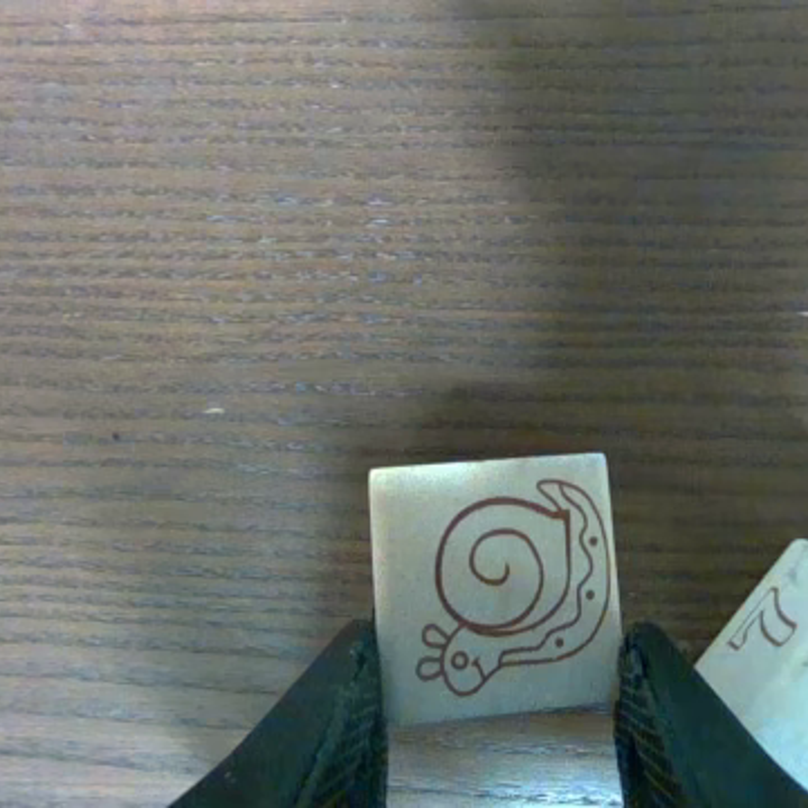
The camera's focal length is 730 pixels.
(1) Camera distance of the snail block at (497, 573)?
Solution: 88 mm
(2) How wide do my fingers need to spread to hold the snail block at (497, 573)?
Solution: 29 mm
